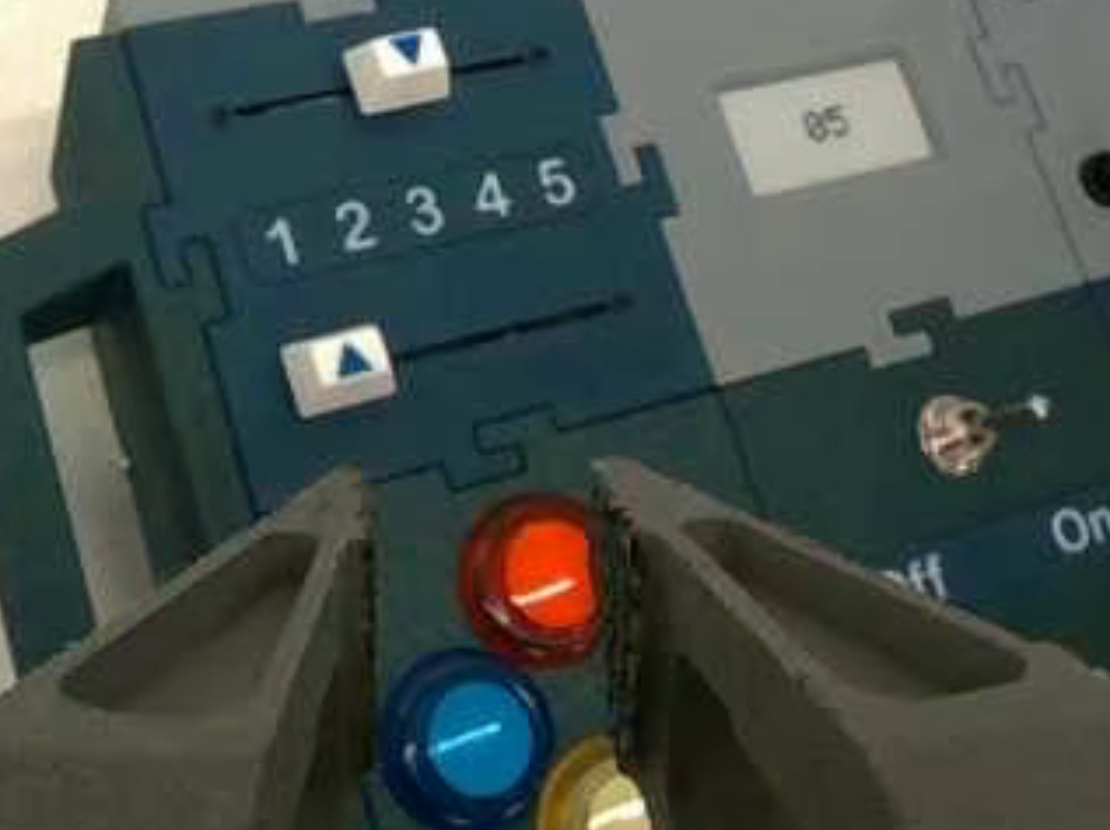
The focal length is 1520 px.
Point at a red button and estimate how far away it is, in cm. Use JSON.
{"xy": [533, 569], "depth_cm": 28.9}
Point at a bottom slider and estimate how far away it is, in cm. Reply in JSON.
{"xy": [341, 365], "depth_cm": 29.3}
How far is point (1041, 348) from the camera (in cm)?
34.1
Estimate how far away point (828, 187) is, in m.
0.340
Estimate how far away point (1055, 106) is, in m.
0.363
